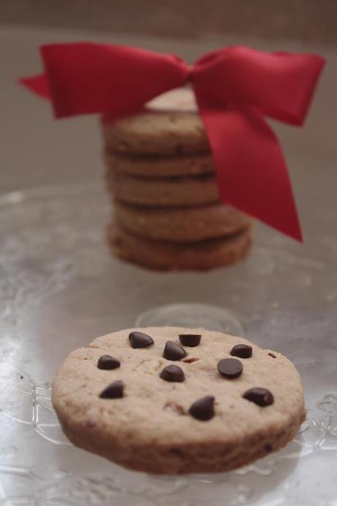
Which is the closer of the two, the cookie at <177, 402> or the stack of cookie at <169, 191>?
Answer:
the cookie
Distance between the chocolate chip at <259, 396> and the ribbon loop at <218, 106> please
Answer:
0.141 m
Would the chocolate chip at <259, 396> be farther from the viewpoint than the ribbon loop at <218, 106>? Return a boolean.
Answer:
false
does the spot at <219, 215> sit closer to the lens than the spot at <325, 156> does
Return a boolean.
Answer:
true
I'd like the distance from the camera to the spot at <41, 246>.
Answer:
0.464 m
Depth of the spot at <245, 412> from the viewer?
Answer:
0.325 m
Using depth, how far is the spot at <219, 215> from the stack of cookie at <169, 191>?
Answer:
0.023 m
